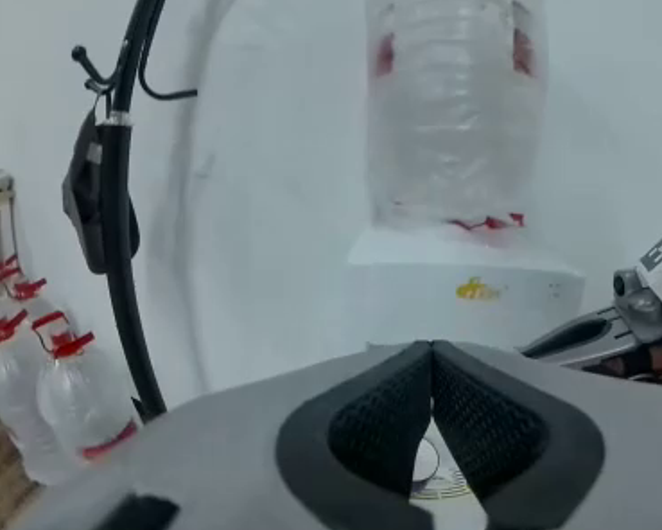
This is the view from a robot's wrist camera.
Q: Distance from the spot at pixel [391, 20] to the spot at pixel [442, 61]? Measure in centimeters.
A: approx. 9.3 cm
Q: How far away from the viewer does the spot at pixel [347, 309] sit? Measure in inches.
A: approx. 12.6 in
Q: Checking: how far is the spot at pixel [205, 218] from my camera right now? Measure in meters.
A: approx. 0.675 m
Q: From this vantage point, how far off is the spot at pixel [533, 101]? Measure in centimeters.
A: approx. 22.8 cm
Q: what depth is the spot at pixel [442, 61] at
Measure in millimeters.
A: approx. 234 mm
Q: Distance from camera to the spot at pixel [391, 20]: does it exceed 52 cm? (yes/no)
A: no
